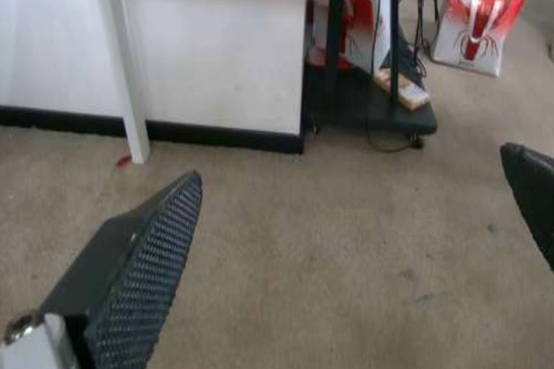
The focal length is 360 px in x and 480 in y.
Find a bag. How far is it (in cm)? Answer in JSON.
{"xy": [483, 2], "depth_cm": 141.3}
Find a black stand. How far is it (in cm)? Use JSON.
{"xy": [347, 99], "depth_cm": 113.0}
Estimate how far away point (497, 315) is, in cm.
75.3
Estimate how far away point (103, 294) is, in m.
0.07
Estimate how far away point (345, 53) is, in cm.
120.7
